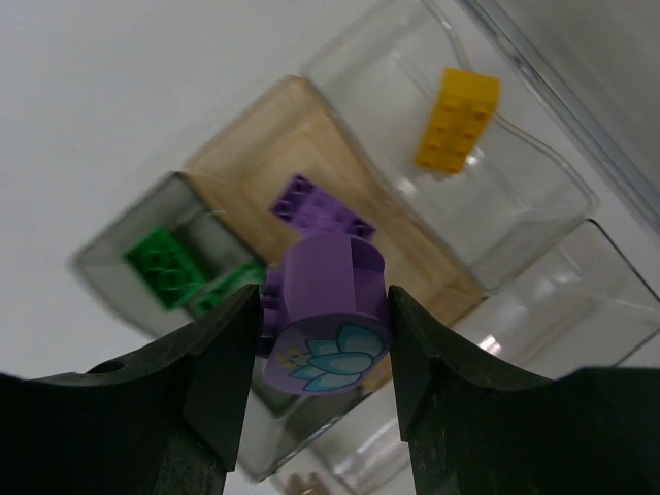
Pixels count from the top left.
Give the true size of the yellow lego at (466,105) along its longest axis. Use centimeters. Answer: My estimate is 6.2 centimeters.
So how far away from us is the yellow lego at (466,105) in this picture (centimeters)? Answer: 21.6 centimeters.
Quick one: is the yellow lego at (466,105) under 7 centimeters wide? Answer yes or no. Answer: Yes.
